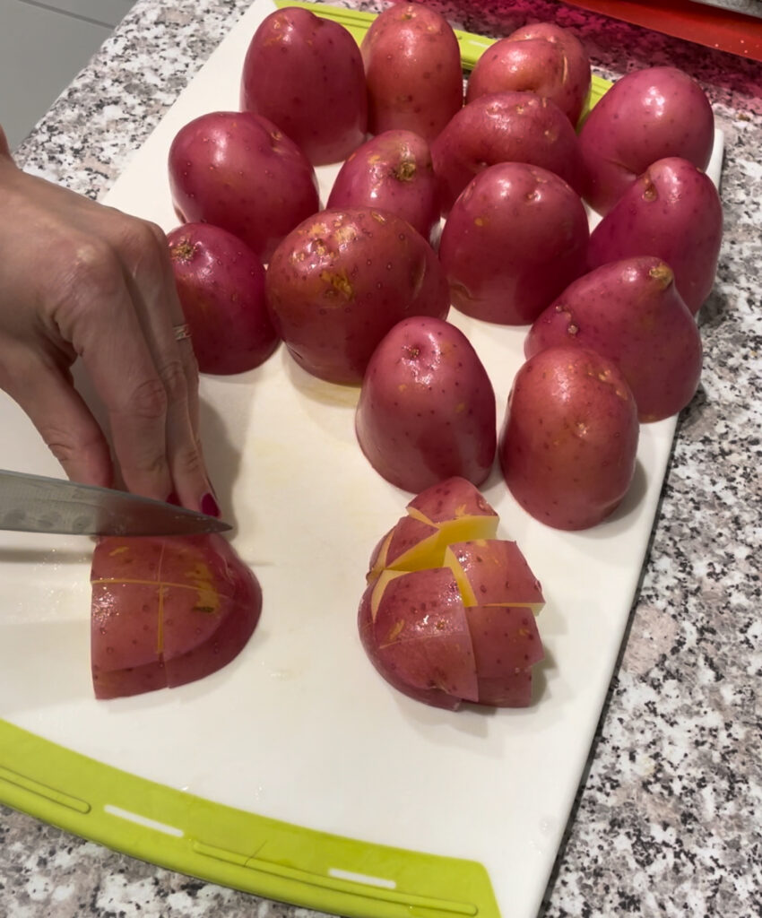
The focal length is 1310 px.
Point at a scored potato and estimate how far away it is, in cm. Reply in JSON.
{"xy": [452, 606], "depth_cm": 40.5}
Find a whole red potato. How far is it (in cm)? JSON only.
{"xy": [569, 437], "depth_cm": 43.6}
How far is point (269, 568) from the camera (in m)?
0.449
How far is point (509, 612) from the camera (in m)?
0.409
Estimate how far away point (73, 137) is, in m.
0.584
